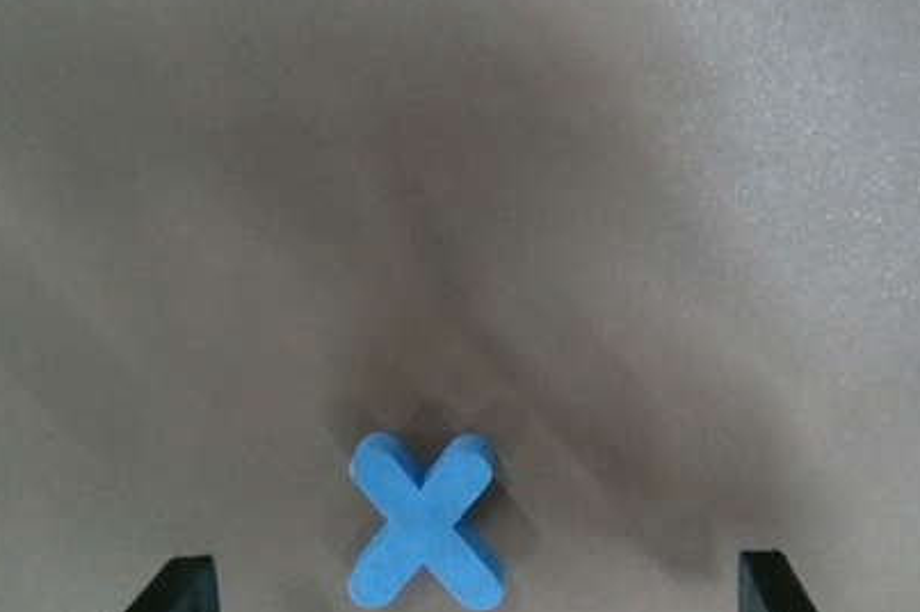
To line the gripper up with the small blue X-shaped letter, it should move one centimetre left and one centimetre up.
